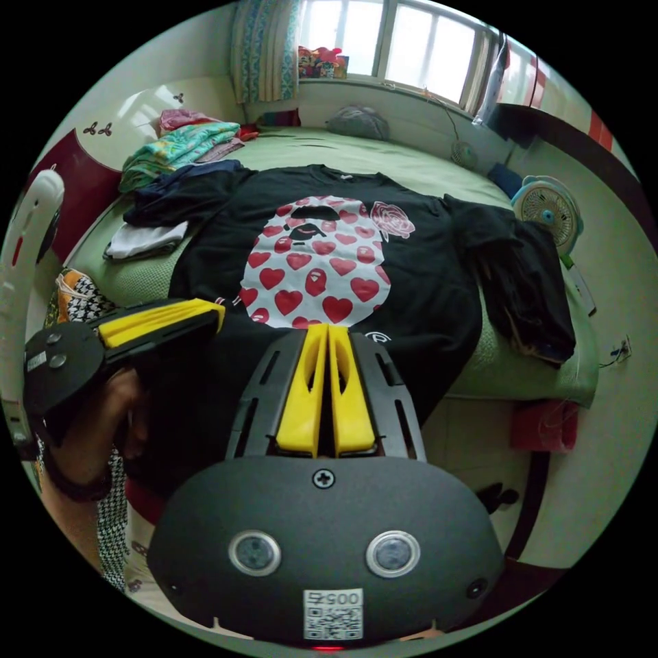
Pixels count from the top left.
1. Say whether point (248, 263) sits closer to the lens than point (381, 425) does. Write 1 for yes and 0 for no.
0
2. What's the depth to point (347, 314), in cm?
23.8 cm, roughly.
3. How far back from the lens is point (217, 265), in cm?
26.6 cm, roughly.
4. How far apart, point to point, are point (221, 264) and point (232, 253), in cm?
Straight line: 2.7 cm.
5. Point (311, 273) is how far from the camera, in cm?
About 25.5 cm.
6. Give the depth of point (232, 253) relative to the camera. (Unit: cm)
27.4 cm from the camera.
7. Give me the depth of point (221, 264). (Unit: cm)
26.6 cm or so.
